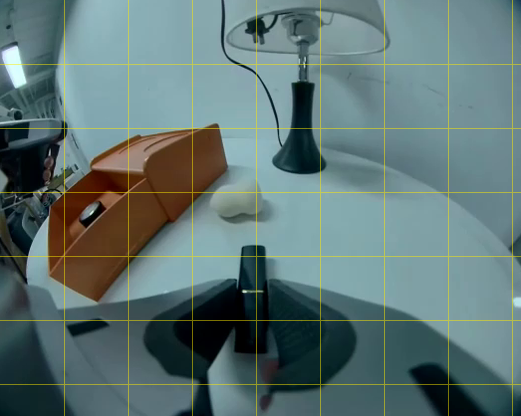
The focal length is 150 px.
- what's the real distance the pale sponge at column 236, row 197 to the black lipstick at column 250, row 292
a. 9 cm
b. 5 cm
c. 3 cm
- a
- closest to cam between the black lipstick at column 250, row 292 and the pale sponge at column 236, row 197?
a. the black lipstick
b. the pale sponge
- a
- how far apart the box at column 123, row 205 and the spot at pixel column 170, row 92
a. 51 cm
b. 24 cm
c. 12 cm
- a
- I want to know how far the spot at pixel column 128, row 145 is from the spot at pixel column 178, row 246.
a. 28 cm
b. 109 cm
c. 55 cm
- a
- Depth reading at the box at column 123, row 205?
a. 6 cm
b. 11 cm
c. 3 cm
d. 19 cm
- b
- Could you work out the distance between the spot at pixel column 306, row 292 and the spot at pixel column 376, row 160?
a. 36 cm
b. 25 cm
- a
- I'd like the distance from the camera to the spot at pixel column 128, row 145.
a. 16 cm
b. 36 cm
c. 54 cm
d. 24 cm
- d
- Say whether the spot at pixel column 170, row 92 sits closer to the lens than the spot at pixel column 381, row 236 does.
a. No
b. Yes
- a
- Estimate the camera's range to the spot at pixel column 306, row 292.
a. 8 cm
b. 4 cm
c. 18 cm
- a
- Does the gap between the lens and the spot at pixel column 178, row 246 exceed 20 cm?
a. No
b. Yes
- a
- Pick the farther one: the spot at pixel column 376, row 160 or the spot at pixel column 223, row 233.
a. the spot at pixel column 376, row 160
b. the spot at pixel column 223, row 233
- a
